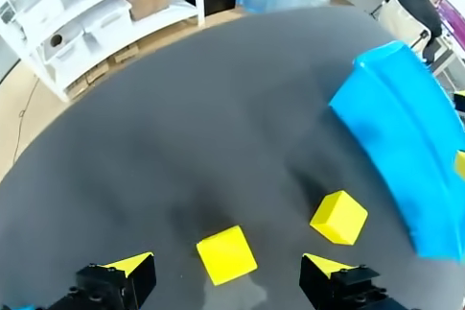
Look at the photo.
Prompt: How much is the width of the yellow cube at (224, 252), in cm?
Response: 3.1

